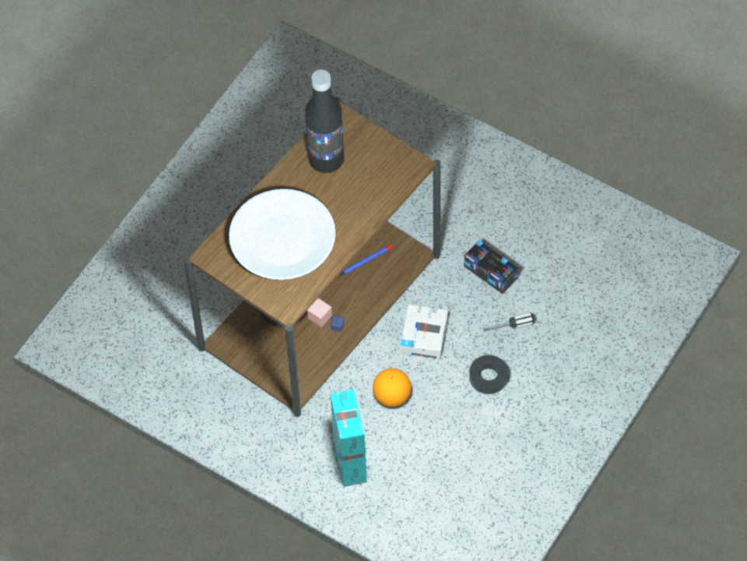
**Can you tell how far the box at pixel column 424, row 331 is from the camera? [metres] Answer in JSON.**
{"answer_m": 4.33}

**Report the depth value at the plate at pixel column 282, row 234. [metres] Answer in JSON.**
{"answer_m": 4.12}

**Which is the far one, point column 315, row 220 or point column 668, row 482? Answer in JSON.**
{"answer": "point column 668, row 482"}

